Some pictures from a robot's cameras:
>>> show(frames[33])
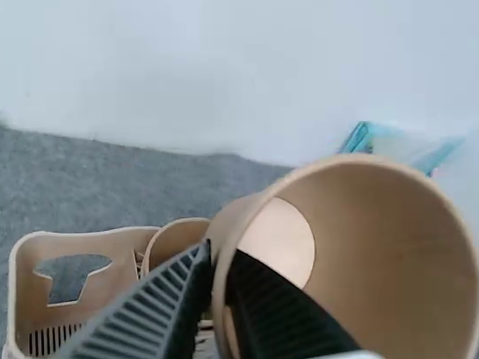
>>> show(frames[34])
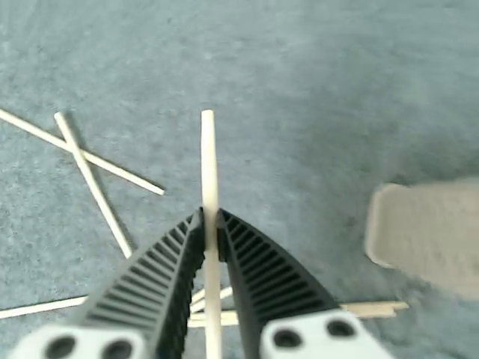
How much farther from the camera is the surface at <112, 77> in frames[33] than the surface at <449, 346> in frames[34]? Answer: 15.3 centimeters
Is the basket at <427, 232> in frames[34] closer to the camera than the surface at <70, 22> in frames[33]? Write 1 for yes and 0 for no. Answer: 1
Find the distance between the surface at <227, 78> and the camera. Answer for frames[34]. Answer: roughly 30.5 centimeters
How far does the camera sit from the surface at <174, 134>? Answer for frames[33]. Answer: roughly 53.2 centimeters
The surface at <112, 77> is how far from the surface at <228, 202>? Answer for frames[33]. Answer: roughly 20.1 centimeters
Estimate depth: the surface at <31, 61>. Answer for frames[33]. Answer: roughly 40.9 centimeters
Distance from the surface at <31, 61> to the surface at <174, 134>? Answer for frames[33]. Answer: roughly 18.6 centimeters
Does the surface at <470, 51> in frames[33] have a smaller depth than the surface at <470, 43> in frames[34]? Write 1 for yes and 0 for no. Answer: 0
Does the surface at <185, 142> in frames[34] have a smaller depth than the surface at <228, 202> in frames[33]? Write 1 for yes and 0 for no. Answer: 1
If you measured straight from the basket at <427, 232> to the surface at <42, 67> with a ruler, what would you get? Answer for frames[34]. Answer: roughly 33.5 centimeters
